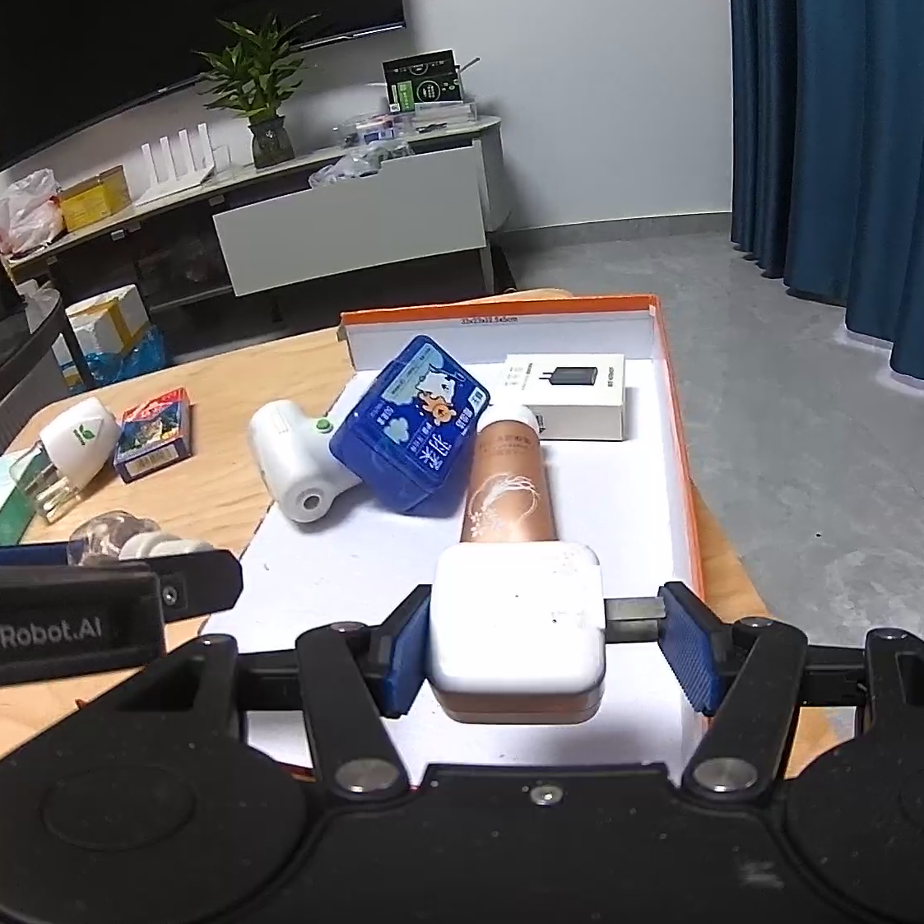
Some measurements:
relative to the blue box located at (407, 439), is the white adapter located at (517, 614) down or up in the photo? down
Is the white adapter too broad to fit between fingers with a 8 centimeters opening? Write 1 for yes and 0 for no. 0
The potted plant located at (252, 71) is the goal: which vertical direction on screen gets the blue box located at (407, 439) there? up
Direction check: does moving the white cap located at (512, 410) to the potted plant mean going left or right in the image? left
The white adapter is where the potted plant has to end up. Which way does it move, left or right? right
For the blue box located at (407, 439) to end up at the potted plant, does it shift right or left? left
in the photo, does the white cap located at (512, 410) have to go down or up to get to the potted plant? up
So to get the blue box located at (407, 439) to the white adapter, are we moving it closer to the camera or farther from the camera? closer
